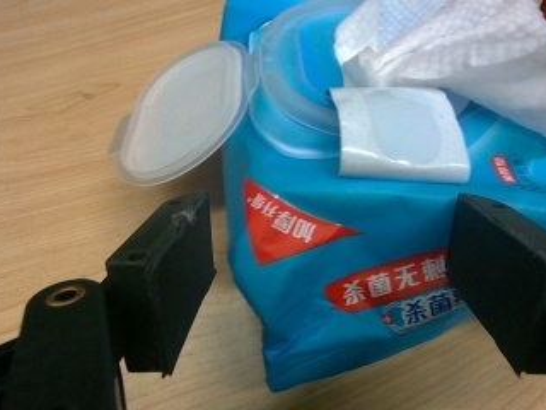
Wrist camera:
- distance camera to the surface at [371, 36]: 5.9 in
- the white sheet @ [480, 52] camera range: 4.3 in
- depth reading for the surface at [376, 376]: 5.4 in
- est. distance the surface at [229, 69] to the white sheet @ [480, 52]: 3.9 in
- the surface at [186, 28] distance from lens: 12.1 in
